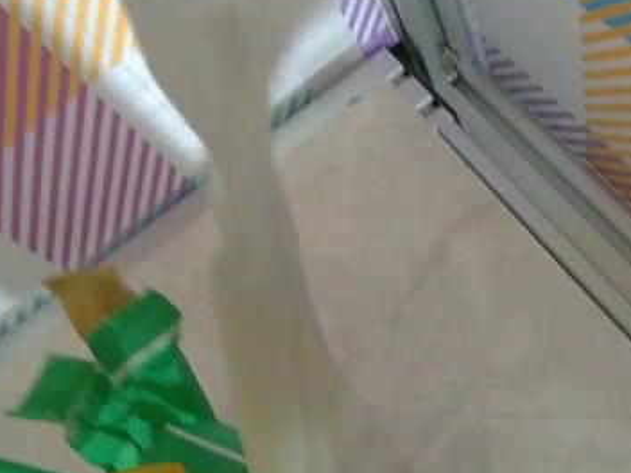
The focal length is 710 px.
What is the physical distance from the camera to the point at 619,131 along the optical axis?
12.36 inches

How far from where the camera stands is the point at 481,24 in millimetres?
383

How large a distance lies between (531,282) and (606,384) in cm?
5.6

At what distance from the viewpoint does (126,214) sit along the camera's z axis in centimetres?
41.8

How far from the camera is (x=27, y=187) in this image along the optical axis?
375mm

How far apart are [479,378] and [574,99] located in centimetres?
14.7

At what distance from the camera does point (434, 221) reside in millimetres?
341

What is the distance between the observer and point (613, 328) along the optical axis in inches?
11.30

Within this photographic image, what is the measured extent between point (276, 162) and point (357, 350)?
113 mm

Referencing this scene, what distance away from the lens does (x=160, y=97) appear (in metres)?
0.377

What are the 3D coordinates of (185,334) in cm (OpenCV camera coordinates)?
(-6.5, 5.0, 37.0)

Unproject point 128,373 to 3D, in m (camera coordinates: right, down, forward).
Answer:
(-0.027, 0.020, 0.106)

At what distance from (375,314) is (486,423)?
0.073 metres

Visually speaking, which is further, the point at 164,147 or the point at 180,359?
the point at 164,147

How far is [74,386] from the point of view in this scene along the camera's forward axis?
0.106 meters

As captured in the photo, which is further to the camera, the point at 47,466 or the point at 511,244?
the point at 47,466

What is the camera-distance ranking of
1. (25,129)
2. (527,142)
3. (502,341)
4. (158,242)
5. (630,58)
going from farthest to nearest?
1. (158,242)
2. (527,142)
3. (25,129)
4. (502,341)
5. (630,58)

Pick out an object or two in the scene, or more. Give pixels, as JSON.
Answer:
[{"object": "white paper strip", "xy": [262, 269]}]
